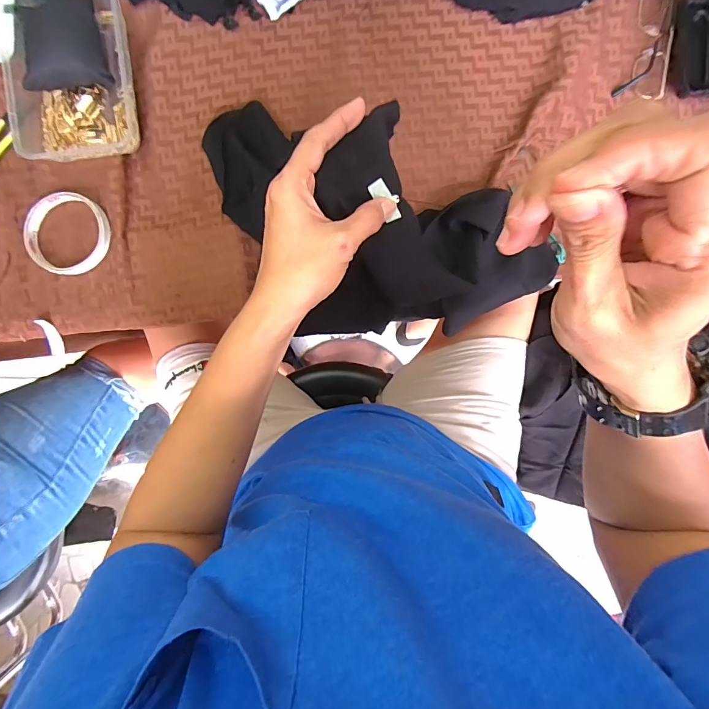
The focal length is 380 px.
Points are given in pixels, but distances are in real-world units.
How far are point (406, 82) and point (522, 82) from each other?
0.432 ft

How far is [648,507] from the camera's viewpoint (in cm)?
27.9

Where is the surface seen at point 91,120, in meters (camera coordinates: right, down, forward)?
(-0.282, -0.251, 0.388)

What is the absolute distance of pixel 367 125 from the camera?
0.883ft

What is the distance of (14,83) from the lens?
361 mm

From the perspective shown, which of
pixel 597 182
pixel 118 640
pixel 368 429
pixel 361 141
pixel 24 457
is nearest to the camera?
pixel 597 182

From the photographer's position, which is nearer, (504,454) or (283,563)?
(283,563)

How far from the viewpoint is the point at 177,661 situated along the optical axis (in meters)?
0.215

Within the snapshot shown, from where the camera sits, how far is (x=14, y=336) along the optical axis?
15.87 inches

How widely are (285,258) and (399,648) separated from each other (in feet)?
0.751

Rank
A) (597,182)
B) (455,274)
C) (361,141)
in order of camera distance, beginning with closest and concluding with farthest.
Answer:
1. (597,182)
2. (361,141)
3. (455,274)

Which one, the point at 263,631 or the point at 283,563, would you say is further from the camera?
the point at 283,563

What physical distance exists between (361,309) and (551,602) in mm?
292

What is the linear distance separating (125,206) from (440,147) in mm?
352

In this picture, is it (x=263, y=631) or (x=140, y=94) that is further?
(x=140, y=94)

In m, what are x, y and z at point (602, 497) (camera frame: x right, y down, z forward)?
(0.191, 0.109, 0.305)

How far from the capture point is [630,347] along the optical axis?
164 millimetres

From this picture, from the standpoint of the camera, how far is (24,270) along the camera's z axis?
1.292 ft

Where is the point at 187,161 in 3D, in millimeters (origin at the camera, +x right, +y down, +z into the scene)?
(-186, -216, 408)

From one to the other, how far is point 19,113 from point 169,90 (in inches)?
5.74

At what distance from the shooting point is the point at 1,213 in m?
0.392

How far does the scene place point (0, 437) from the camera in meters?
0.533

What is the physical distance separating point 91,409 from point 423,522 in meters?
0.543
